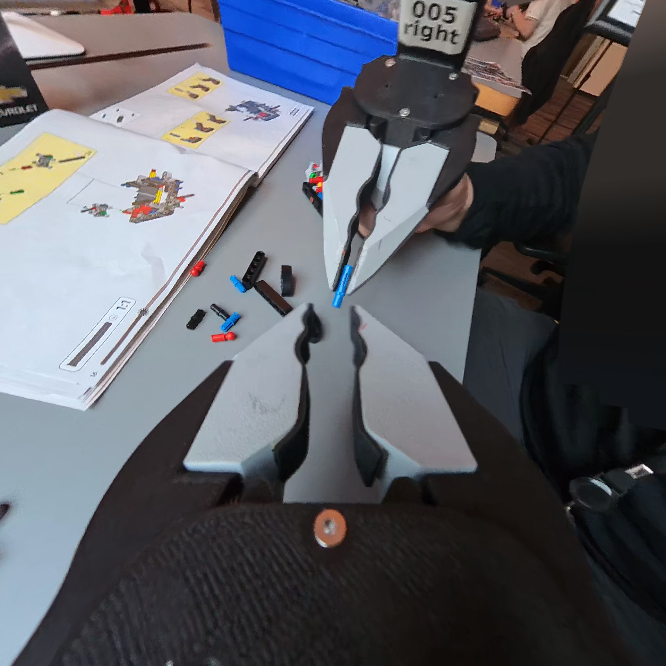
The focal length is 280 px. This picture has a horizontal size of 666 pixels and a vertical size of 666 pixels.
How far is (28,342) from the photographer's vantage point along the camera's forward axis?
160mm

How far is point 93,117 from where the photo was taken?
11.66 inches

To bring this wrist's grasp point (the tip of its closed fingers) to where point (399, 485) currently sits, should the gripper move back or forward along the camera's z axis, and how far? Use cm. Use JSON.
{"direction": "back", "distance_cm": 9.3}

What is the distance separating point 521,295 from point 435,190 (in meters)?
1.509

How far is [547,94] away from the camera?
2243 mm

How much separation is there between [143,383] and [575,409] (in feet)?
1.205

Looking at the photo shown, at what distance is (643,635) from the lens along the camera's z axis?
0.237 metres

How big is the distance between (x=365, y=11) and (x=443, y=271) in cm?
60.5

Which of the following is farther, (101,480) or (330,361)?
(330,361)

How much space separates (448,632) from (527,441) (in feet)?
1.158

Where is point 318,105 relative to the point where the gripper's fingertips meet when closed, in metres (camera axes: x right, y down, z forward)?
(-0.025, -0.378, 0.331)

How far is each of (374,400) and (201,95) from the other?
1.664 feet

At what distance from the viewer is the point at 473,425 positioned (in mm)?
73

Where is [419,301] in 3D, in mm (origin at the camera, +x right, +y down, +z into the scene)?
(79, -29, 255)

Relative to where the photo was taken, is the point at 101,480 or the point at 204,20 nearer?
the point at 101,480

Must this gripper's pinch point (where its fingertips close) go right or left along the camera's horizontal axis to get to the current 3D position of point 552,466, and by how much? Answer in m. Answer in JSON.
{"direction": "right", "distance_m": 0.219}

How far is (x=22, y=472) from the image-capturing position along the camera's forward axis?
128 mm

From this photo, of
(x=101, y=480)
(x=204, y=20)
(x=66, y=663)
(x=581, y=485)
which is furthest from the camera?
(x=204, y=20)

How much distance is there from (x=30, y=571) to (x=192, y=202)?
0.251 meters

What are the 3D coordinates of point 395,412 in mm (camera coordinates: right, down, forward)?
(17, 22, 76)

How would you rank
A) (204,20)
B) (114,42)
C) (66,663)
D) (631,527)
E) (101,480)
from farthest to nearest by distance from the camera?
(204,20) > (114,42) > (631,527) > (101,480) > (66,663)

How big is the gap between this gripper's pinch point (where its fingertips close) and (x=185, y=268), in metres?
0.129

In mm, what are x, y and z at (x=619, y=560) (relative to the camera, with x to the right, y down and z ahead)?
(245, 194, 238)

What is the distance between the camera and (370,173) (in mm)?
159

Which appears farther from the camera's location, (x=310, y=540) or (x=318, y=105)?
(x=318, y=105)

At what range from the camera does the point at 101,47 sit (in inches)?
16.64

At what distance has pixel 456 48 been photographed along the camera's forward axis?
163 mm
